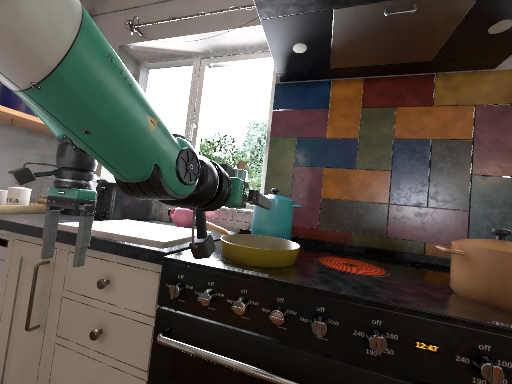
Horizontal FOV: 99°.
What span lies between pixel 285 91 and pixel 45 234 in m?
1.102

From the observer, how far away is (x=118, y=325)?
2.201ft

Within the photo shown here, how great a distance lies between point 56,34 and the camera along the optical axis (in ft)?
0.364

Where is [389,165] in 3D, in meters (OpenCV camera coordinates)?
(0.597, -0.119, 0.987)

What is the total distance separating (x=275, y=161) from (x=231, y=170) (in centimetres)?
82.4

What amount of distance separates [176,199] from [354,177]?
979mm

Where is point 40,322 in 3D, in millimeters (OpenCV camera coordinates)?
(-748, 453, 766)

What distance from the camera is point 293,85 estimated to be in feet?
3.760

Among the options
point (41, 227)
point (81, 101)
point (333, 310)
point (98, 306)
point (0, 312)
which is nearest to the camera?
point (81, 101)

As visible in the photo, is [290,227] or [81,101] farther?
[290,227]

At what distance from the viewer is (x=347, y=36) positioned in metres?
0.817

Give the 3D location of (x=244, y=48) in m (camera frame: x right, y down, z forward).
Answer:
(-0.075, -0.937, 1.441)

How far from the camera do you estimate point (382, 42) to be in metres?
0.828

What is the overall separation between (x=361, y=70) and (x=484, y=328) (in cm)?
100.1

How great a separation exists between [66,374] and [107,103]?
1008 millimetres

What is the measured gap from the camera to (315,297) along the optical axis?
0.474 m

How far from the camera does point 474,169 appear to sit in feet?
2.944

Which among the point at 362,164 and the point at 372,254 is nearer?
the point at 372,254

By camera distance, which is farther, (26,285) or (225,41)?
(225,41)

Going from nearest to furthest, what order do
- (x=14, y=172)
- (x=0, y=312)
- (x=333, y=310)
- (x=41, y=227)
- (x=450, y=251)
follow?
(x=14, y=172) < (x=333, y=310) < (x=450, y=251) < (x=41, y=227) < (x=0, y=312)

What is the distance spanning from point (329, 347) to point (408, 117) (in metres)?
0.989

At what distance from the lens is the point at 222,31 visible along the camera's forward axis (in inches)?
51.79

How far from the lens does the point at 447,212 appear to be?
912 millimetres
